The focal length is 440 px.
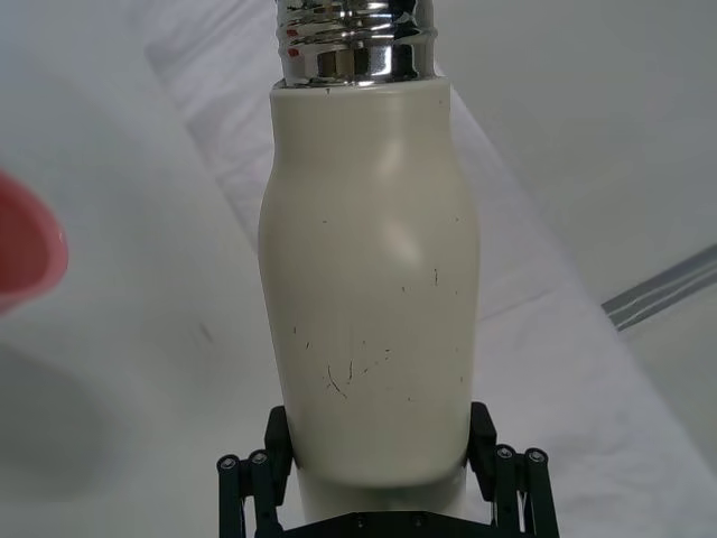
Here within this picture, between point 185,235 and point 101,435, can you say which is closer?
point 101,435

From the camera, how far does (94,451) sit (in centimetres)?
24.1

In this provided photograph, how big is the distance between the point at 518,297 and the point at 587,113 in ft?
1.217

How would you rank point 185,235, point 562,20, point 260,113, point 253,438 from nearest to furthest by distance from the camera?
1. point 253,438
2. point 185,235
3. point 260,113
4. point 562,20

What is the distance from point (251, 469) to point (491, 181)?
46.5 centimetres

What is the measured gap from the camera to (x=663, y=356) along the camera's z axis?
2.273ft

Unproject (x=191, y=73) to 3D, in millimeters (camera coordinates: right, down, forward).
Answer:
(-249, -295, 637)

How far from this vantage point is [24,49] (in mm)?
383

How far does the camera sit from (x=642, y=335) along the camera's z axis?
27.51 inches

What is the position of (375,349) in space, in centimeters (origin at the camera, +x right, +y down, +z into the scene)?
(0.4, 2.0, 11.9)

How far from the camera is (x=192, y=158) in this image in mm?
543

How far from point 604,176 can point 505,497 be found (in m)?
0.695

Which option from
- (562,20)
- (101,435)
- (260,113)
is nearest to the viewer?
(101,435)

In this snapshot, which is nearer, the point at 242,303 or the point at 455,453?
the point at 455,453

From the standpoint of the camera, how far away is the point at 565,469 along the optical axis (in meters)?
0.514

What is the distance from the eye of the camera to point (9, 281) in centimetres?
18.0

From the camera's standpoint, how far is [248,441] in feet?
1.150

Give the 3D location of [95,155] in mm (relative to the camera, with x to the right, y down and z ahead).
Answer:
(-236, -107, 386)

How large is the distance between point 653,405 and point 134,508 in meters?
0.514

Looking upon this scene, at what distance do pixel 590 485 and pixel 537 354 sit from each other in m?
0.162

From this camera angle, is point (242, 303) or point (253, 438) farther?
point (242, 303)

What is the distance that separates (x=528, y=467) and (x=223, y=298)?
35.0cm

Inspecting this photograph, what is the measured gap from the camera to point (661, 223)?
68.6 centimetres
